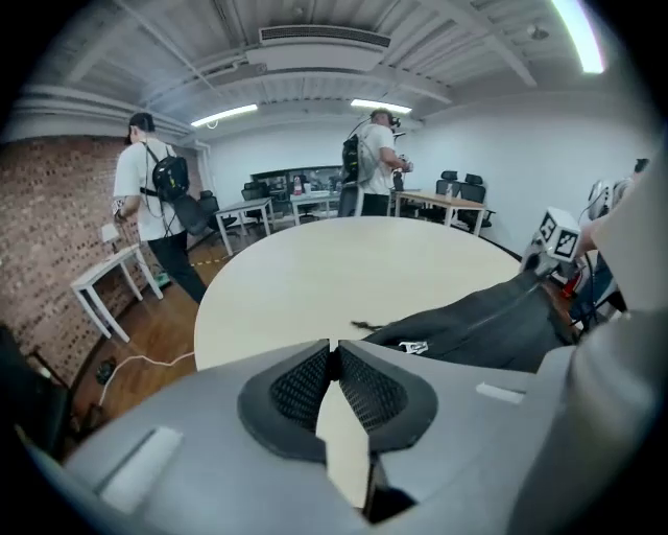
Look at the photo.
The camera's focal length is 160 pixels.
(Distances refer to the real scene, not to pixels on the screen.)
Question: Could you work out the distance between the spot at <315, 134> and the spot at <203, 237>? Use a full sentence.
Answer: The spot at <203, 237> lies at a distance from the spot at <315, 134> of about 3.78 m.

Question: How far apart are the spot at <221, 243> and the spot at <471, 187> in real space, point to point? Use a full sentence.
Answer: The Euclidean distance from the spot at <221, 243> to the spot at <471, 187> measures 4.91 m.

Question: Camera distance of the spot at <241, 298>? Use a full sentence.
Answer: The photo places the spot at <241, 298> at a depth of 0.32 m.

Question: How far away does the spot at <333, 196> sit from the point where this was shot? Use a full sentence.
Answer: The range from the camera to the spot at <333, 196> is 2.14 m.

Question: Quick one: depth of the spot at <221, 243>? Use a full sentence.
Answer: The distance from the camera to the spot at <221, 243> is 2.88 m.

